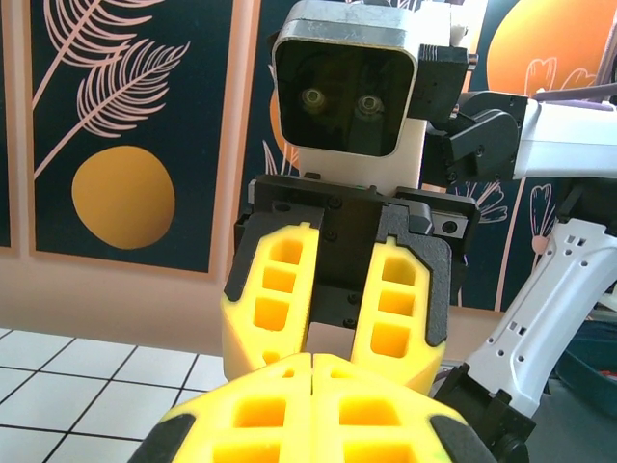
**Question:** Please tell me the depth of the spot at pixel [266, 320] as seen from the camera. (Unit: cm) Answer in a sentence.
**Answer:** The depth of the spot at pixel [266, 320] is 11.9 centimetres.

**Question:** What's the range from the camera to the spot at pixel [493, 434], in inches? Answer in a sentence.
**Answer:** In camera coordinates, the spot at pixel [493, 434] has a depth of 13.6 inches.

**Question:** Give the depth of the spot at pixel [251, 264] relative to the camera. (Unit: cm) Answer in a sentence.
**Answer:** The spot at pixel [251, 264] sits 12.5 centimetres from the camera.

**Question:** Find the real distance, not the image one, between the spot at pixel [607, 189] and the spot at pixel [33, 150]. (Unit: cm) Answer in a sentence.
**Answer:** The straight-line distance between the spot at pixel [607, 189] and the spot at pixel [33, 150] is 80.3 centimetres.

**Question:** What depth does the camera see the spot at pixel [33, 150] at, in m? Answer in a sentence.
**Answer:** In this image, the depth of the spot at pixel [33, 150] is roughly 0.635 metres.

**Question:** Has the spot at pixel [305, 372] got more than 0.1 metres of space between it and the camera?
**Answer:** No

